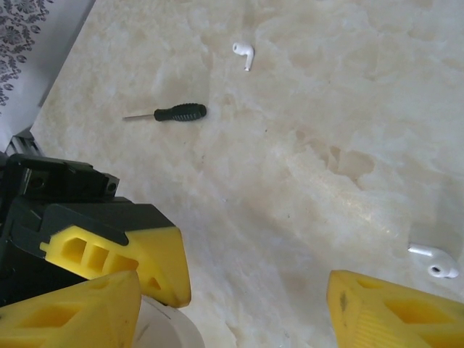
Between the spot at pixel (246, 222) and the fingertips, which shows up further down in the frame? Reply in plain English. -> In the frame, the fingertips appear further down.
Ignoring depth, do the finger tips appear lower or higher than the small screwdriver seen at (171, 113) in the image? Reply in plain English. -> The finger tips are lower in the image.
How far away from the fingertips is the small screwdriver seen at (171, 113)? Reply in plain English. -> Straight-line range from the fingertips to the small screwdriver seen at (171, 113): 11 inches.
